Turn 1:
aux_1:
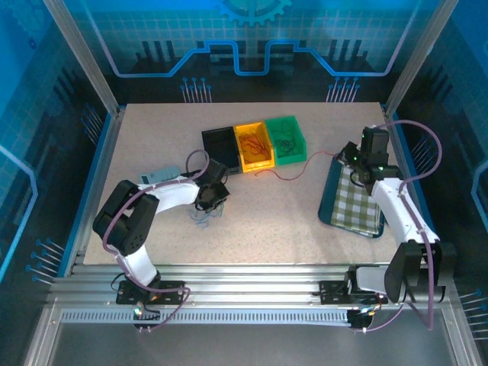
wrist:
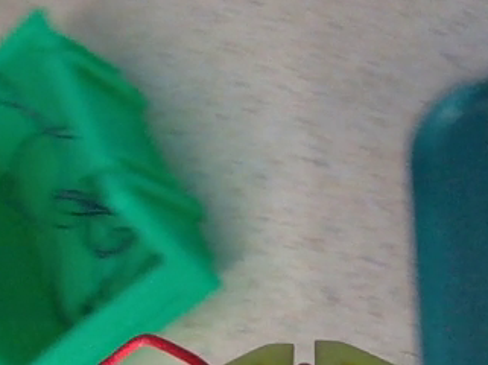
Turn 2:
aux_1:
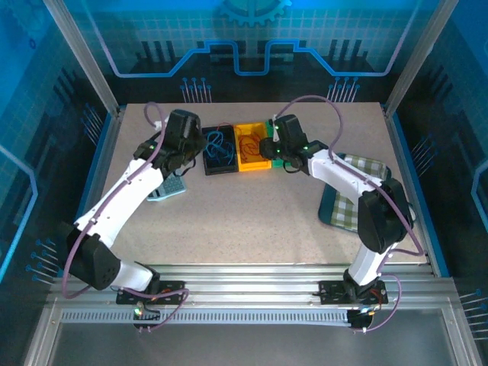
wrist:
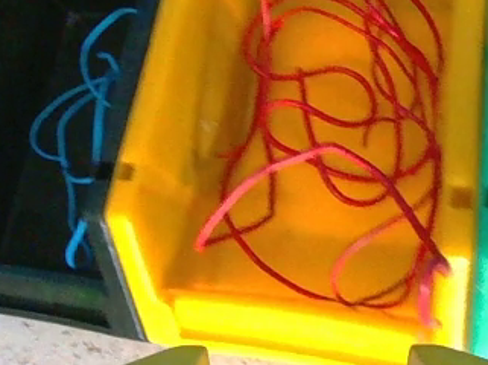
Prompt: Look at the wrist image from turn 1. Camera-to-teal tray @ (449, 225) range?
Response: 261 mm

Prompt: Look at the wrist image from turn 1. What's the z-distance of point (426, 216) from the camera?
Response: 265 mm

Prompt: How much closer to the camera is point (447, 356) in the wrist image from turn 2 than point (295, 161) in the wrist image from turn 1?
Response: 234 mm

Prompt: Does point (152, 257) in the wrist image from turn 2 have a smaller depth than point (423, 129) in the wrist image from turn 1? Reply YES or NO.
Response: YES

